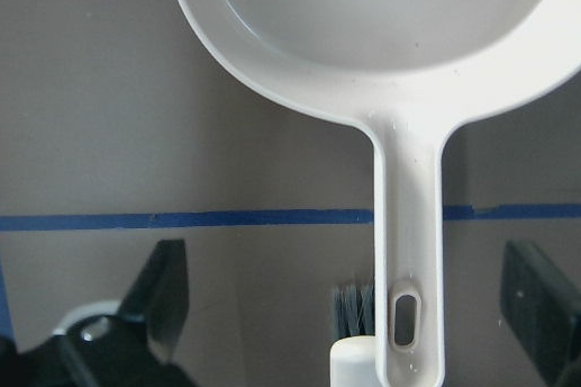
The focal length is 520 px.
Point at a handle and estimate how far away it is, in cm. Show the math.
Pixel: (408, 144)
Edge pixels: (375, 258), (442, 258)
Size in the image = 442 − 375 = 67 px
Physical size ≈ 2.9 cm
Depth = focal length × physical size ÷ size in the image = 520 × 2.9 ÷ 67 = 22.5 cm
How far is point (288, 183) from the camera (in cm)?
30.8
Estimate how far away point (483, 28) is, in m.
0.283
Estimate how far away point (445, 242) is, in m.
0.318
